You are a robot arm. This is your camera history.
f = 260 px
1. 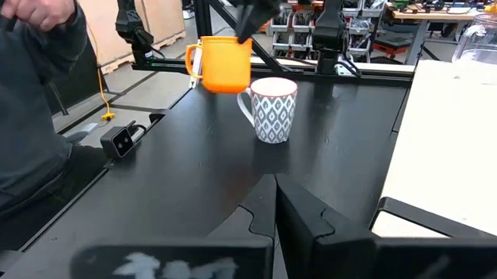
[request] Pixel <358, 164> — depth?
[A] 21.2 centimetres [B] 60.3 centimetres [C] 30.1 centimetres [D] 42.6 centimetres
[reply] D
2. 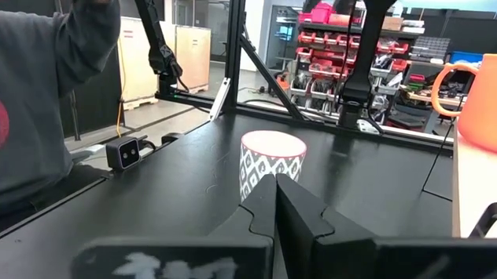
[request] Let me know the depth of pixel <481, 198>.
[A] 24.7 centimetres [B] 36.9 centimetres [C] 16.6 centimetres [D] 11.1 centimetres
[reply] C
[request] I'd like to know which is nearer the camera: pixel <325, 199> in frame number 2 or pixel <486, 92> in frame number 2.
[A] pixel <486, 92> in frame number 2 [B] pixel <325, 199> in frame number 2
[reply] A
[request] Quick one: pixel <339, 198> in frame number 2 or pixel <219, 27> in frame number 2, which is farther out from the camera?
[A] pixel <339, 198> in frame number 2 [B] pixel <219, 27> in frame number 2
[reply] B
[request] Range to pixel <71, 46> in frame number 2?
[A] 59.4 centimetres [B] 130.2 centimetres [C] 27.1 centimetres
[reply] A
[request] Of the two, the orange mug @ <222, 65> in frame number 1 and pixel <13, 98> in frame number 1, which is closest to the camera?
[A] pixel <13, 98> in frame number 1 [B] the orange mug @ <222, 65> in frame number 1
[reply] B
